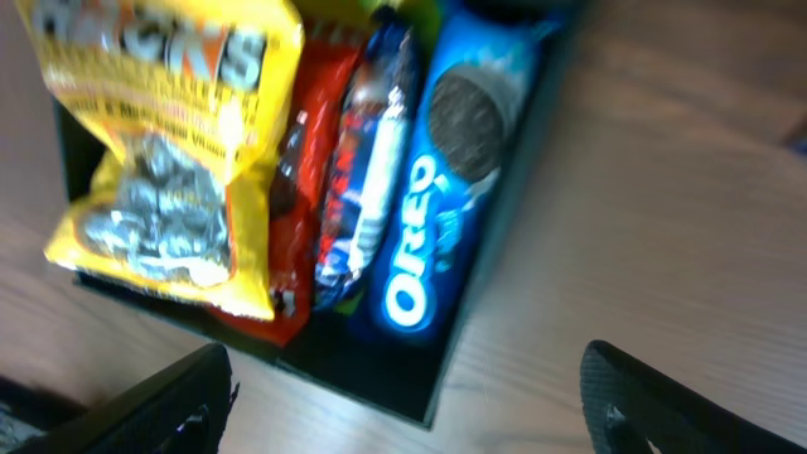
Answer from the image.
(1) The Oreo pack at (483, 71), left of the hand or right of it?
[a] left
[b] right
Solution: b
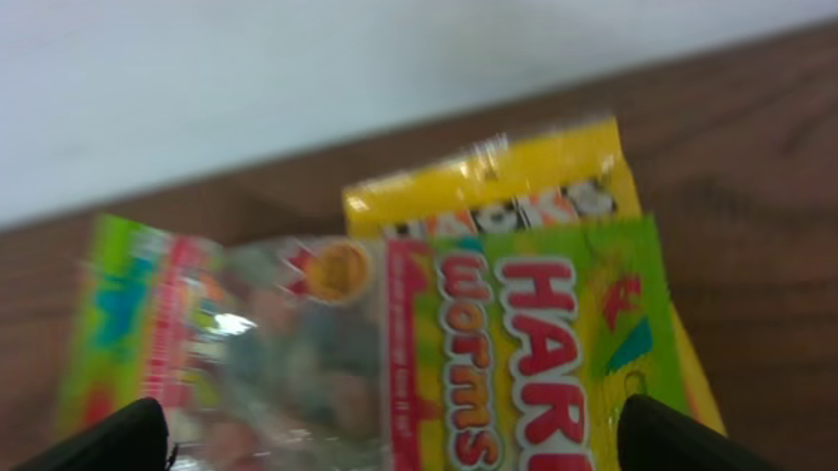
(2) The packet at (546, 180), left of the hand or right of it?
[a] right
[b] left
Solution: a
